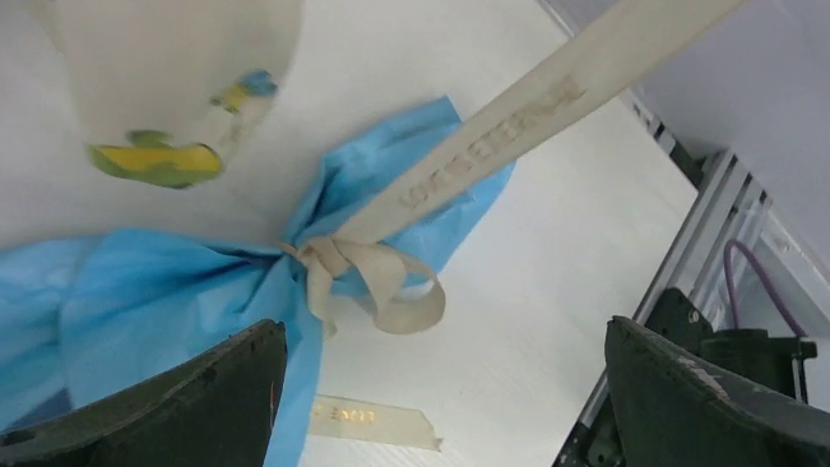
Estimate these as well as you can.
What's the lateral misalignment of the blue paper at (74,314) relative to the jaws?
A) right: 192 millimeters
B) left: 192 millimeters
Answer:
B
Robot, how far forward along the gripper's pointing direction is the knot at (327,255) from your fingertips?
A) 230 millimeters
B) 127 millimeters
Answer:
B
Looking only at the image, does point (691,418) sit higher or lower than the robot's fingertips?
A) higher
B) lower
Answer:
B
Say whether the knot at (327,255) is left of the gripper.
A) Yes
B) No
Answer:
A
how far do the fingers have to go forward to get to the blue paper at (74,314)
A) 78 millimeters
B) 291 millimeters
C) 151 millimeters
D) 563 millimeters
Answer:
A
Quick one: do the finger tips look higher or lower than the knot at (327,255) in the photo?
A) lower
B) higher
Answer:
A
